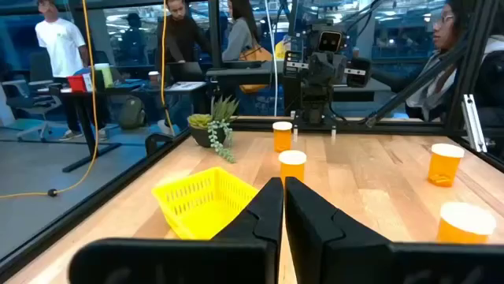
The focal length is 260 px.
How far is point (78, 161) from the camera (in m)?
2.72
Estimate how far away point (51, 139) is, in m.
3.47
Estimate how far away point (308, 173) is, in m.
0.51
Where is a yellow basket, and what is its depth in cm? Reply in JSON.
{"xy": [203, 200], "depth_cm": 40.9}
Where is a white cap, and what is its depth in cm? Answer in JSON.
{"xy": [291, 157], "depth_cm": 43.3}
